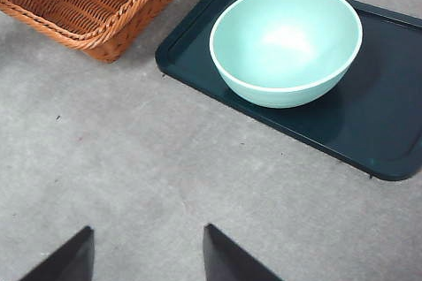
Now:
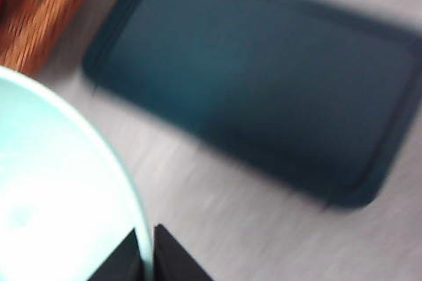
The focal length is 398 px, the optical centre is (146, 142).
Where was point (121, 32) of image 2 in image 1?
[194, 31]
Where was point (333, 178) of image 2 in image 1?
[380, 150]
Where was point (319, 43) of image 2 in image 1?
[370, 45]
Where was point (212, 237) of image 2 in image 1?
[260, 194]
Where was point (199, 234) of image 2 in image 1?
[248, 191]
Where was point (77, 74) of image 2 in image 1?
[151, 61]
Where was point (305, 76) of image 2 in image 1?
[356, 69]
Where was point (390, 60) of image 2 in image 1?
out of view
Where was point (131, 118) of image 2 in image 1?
[194, 96]
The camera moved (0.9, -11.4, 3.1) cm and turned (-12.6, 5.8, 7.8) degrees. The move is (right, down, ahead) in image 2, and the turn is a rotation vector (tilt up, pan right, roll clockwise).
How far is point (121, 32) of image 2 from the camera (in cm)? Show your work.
Same point in image 1: (194, 31)
Lens distortion: small
With the camera's turn undone = (194, 31) rotated by (12.6, -5.8, -7.8) degrees = (133, -73)
Disparity in y = -73 - 32 = -105 px
Pixels from centre = -73 - 142 = -215 px
Depth = (focal length * move down - pixels from centre * move ahead) / disparity = (398 * (-11.4) - (-215) * 3.1) / (-105) = (-4537.2 - (-666.5)) / (-105) = -3870.7 / (-105) = 36.9 cm
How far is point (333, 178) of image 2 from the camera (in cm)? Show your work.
Same point in image 1: (380, 150)
Lens distortion: small
With the camera's turn undone = (380, 150) rotated by (12.6, -5.8, -7.8) degrees = (327, 35)
Disparity in y = 35 - 178 = -143 px
Pixels from centre = 35 - 142 = -107 px
Depth = (focal length * move down - pixels from centre * move ahead) / disparity = (398 * (-11.4) - (-107) * 3.1) / (-143) = (-4537.2 - (-331.7)) / (-143) = -4205.5 / (-143) = 29.4 cm
